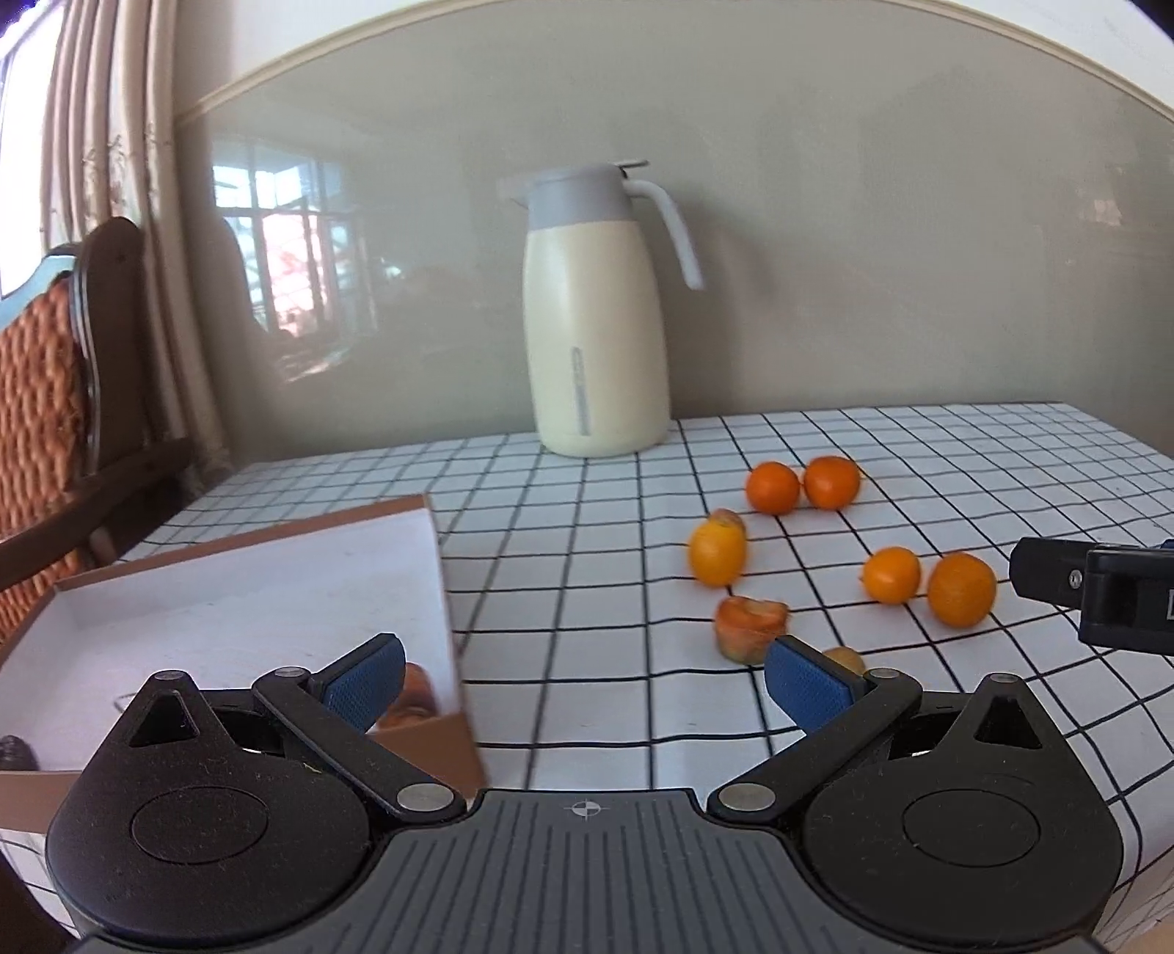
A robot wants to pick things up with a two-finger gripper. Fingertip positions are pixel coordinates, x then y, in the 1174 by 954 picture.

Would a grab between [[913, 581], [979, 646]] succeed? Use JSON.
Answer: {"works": false, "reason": "blocked"}

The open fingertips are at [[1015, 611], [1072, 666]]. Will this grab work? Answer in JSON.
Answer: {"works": false, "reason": "misses"}

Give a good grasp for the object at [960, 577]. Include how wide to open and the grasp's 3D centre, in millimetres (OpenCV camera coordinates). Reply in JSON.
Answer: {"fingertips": [[915, 620], [1002, 606]], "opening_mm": 58, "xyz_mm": [191, 54, 230]}

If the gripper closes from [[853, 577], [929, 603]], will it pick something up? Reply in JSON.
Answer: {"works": false, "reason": "blocked"}

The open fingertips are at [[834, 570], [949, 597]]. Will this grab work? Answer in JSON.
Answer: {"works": false, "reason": "blocked"}

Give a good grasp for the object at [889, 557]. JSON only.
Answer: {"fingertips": [[840, 610], [928, 568]]}

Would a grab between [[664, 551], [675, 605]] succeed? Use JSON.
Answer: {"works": false, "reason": "slips"}

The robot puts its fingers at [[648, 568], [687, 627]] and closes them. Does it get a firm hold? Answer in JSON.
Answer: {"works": false, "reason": "misses"}

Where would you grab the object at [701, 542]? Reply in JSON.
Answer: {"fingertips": [[665, 573], [771, 569]]}

